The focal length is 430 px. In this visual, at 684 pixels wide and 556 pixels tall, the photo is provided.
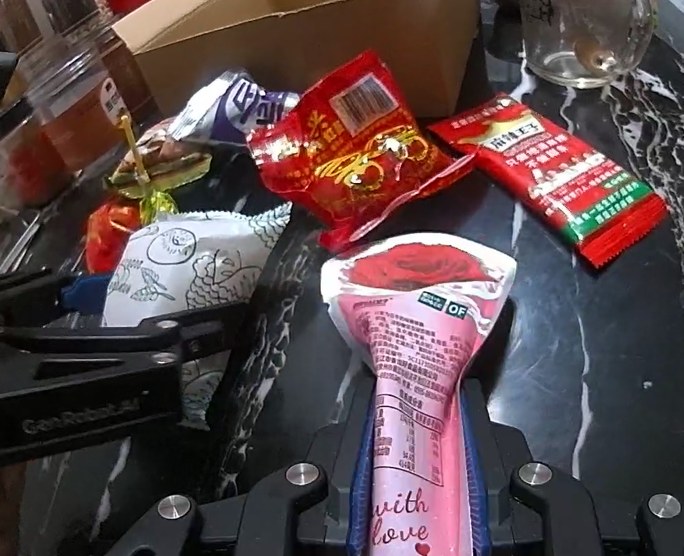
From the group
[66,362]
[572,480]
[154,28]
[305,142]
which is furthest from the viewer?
[154,28]

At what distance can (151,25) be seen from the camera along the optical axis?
287 millimetres

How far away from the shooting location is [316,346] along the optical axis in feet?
0.56

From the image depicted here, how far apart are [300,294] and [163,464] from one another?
97mm

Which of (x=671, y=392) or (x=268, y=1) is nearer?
(x=671, y=392)

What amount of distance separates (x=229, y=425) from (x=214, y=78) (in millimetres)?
225

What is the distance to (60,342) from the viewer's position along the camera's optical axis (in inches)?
4.12

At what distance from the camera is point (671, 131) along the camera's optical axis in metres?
0.19

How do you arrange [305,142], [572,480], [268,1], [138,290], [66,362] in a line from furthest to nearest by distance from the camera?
[268,1], [305,142], [138,290], [66,362], [572,480]

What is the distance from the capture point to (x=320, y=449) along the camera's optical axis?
3.47 inches

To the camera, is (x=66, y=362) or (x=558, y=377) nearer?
(x=66, y=362)

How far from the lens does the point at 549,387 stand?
0.432 feet

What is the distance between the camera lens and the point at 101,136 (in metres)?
0.33

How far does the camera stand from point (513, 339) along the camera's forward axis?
0.15 meters

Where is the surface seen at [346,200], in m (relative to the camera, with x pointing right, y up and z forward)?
(0.002, 0.033, 0.183)

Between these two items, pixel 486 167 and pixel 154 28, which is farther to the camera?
pixel 154 28

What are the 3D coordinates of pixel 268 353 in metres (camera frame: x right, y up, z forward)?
(-0.031, -0.031, 0.175)

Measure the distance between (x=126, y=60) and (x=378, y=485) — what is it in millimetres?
449

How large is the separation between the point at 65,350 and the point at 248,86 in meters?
0.17

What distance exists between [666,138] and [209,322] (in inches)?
10.20

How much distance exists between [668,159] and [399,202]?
156 mm

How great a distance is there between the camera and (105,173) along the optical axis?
0.35 m

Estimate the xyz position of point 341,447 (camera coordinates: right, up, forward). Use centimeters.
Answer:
(-0.1, -3.6, 8.7)
